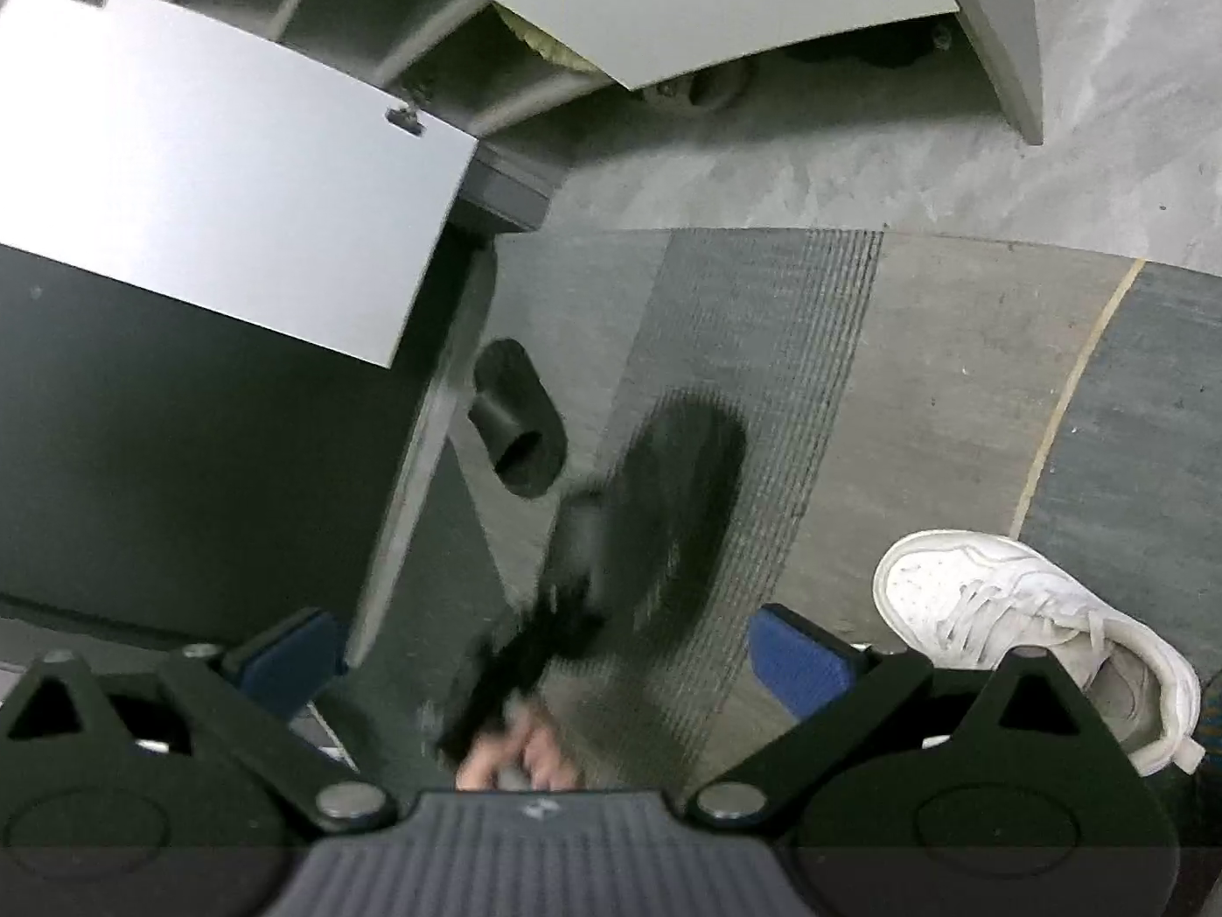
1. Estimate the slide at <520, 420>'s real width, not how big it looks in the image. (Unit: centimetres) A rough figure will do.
11 centimetres
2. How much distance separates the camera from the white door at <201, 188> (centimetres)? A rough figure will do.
74 centimetres
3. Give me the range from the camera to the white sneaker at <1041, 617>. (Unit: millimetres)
294 millimetres
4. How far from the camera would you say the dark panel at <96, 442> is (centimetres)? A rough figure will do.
90 centimetres
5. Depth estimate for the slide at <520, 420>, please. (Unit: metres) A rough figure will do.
0.86 metres
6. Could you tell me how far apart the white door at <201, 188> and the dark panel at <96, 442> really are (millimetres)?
469 millimetres
